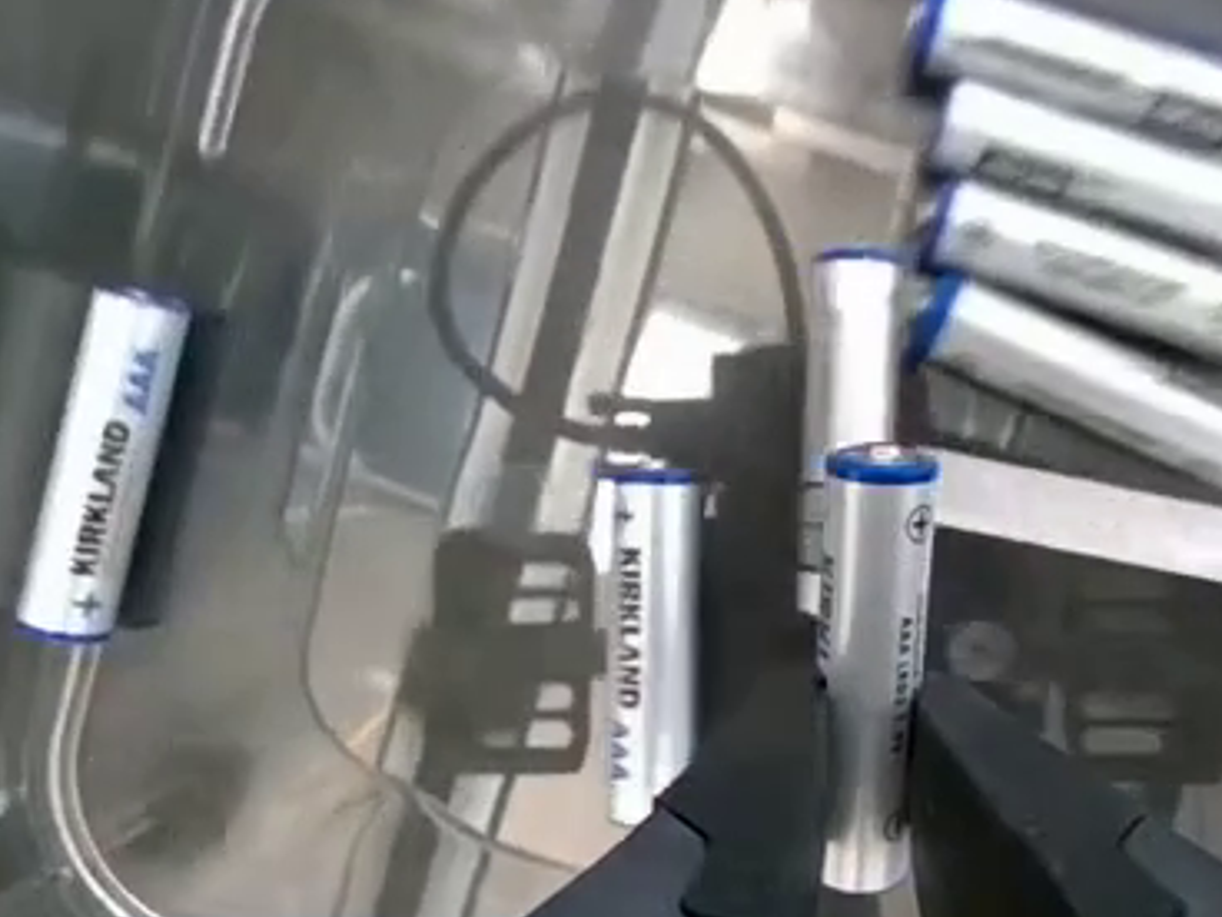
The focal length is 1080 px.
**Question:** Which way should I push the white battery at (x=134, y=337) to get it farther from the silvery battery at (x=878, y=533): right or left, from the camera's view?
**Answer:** Left

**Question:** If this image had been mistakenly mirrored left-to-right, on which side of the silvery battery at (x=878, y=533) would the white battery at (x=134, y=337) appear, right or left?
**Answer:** Right

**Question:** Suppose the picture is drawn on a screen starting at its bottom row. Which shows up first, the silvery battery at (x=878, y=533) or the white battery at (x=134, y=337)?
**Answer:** The silvery battery

